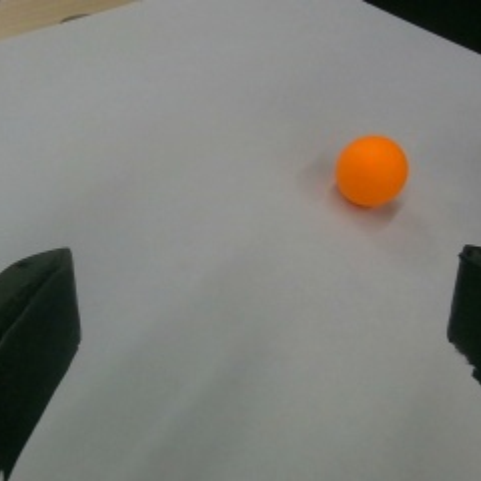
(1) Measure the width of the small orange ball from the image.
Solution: A grasp on the small orange ball requires a jaw opening of about 38 millimeters.
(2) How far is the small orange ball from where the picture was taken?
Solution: Relative to the camera, the small orange ball sits at a depth of 234 millimeters.
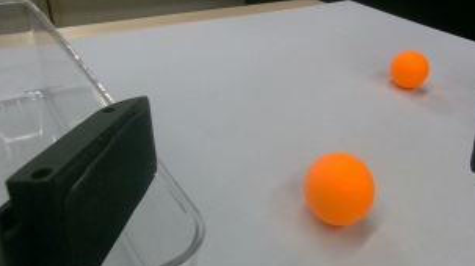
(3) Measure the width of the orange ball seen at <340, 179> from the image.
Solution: A grasp on the orange ball seen at <340, 179> requires a jaw opening of about 37 millimeters.
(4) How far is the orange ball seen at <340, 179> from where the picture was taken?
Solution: Relative to the camera, the orange ball seen at <340, 179> sits at a depth of 181 millimeters.
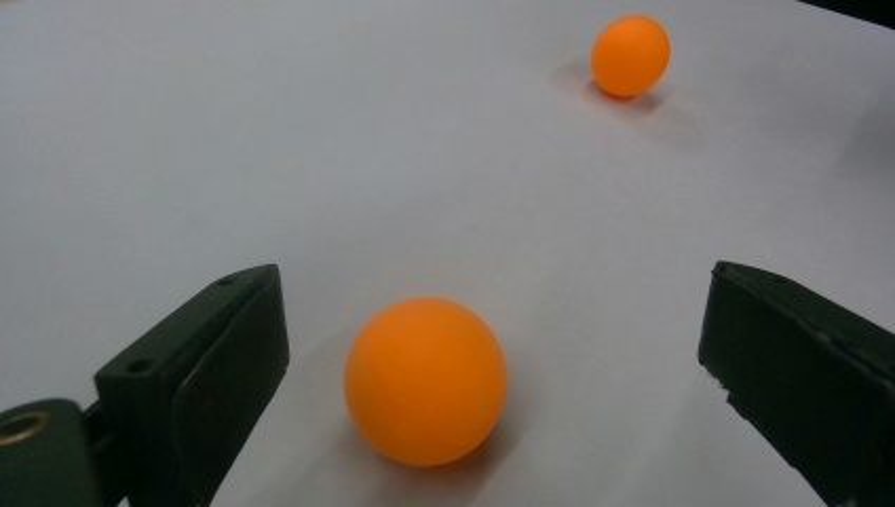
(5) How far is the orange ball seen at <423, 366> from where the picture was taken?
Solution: Relative to the camera, the orange ball seen at <423, 366> sits at a depth of 100 millimeters.
